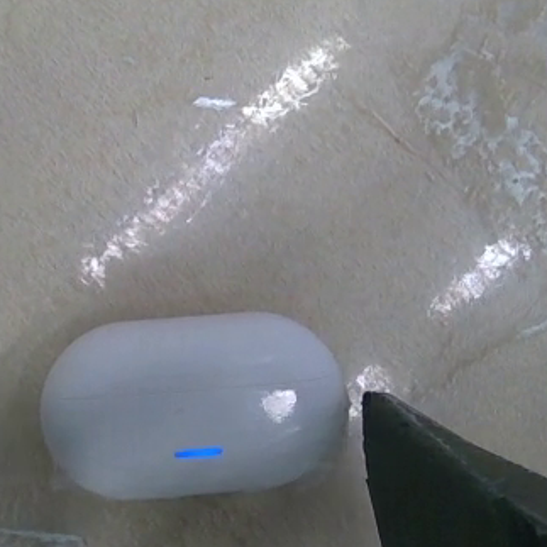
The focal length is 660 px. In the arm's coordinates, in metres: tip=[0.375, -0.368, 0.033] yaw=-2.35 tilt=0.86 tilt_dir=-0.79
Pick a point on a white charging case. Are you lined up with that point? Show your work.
White charging case: at (210, 403)
Going straight down, the gripper lands at: (167, 403)
Error right in the image: about 0.009 m
Error up in the image: about 0.001 m
Image right, in the arm's axes = (cos(yaw), sin(yaw)) = (cos(-2.35), sin(-2.35)) = (-0.703, -0.711)
Image up, in the arm's axes = (-sin(yaw), cos(yaw)) = (0.711, -0.703)
Move = error right * image right + error up * image up = 0.009 * (-0.703, -0.711) + 0.001 * (0.711, -0.703) = (-0.006, -0.007) m
New position = tip + move = (0.375, -0.368) + (-0.006, -0.007) = (0.369, -0.375) m
Length of the move = sqrt((-0.006)^2 + (-0.007)^2) = 0.009 m
Lined up (within 0.02 m)? 0.009 < 0.02, so yes
